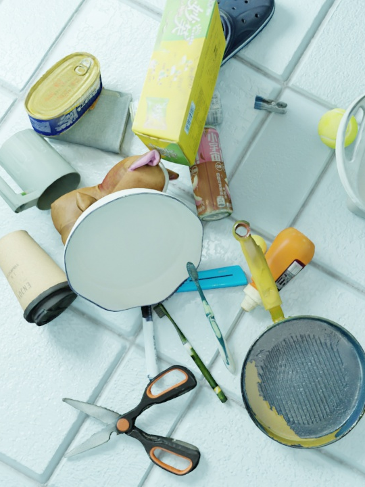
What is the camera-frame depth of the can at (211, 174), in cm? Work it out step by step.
Edges: (205, 127), (221, 219)
Real span across the line of sight ~ 14.9 cm
Span in pixels = sqrt((221 - 205)**2 + (219 - 127)**2) = 93 px
Focal length ~ 620 px
Distance = focal length * real span / span in pixels = 620 * 14.9 / 93 = 99.3 cm
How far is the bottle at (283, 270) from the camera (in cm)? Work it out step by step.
Edges: (252, 234), (252, 310)
Real span across the line of sight ~ 11.9 cm
Span in pixels = 310 - 234 = 76 px
Distance = focal length * real span / span in pixels = 620 * 11.9 / 76 = 97.1 cm
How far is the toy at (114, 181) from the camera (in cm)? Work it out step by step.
Edges: (53, 225), (163, 167)
Real span across the line of sight ~ 18.8 cm
Span in pixels = sqrt((163 - 53)**2 + (225 - 167)**2) = 124 px
Distance = focal length * real span / span in pixels = 620 * 18.8 / 124 = 94.0 cm
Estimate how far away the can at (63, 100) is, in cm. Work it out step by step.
Edges: (32, 125), (98, 61)
Real span across the line of sight ~ 14.5 cm
Span in pixels = sqrt((98 - 32)**2 + (125 - 61)**2) = 92 px
Distance = focal length * real span / span in pixels = 620 * 14.5 / 92 = 97.7 cm
